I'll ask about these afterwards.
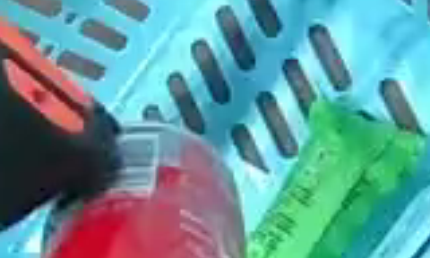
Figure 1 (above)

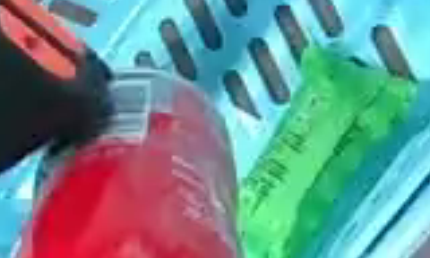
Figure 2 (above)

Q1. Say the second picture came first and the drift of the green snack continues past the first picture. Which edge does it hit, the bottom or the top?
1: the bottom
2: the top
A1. 1: the bottom

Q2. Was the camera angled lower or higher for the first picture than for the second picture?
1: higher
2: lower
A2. 1: higher

